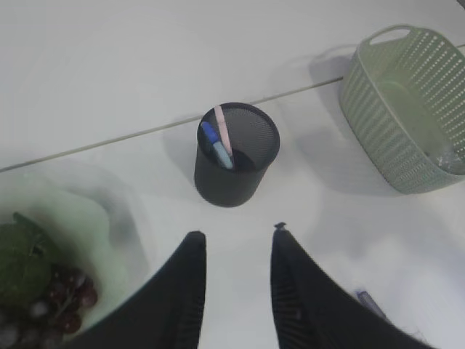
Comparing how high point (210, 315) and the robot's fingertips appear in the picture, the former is lower.
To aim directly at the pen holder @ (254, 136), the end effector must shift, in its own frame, down.
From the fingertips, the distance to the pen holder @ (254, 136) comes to 0.262 metres.
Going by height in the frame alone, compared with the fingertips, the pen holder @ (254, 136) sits higher.
